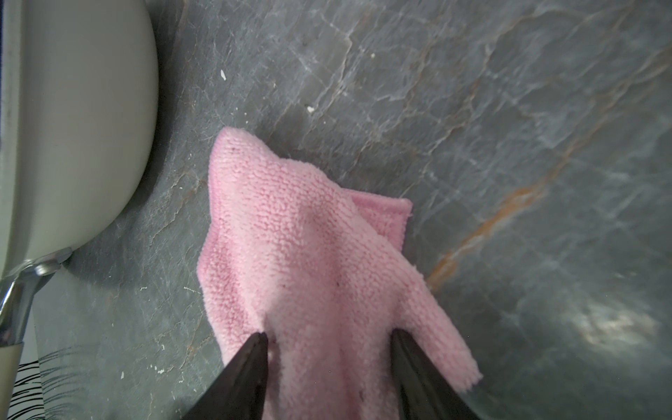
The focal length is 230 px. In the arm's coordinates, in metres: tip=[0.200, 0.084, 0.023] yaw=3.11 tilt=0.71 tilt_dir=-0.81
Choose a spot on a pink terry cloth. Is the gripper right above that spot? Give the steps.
Pink terry cloth: at (306, 274)
Where the gripper would land: (331, 343)
Offset right in the picture: about -0.006 m
Offset up in the picture: about 0.027 m
Picture right, in the arm's axes = (cos(yaw), sin(yaw)) = (cos(3.11), sin(3.11)) = (-1.000, 0.032)
Picture up, in the arm's axes = (-sin(yaw), cos(yaw)) = (-0.032, -1.000)
Move = offset right * picture right + offset up * picture up = -0.006 * (-1.000, 0.032) + 0.027 * (-0.032, -1.000) = (0.005, -0.027) m
Goal = tip + move = (0.200, 0.084) + (0.005, -0.027) = (0.205, 0.057) m
Distance to move = sqrt(0.005^2 + (-0.027)^2) = 0.027 m
Lined up (within 0.02 m)? 0.027 >= 0.02, so no
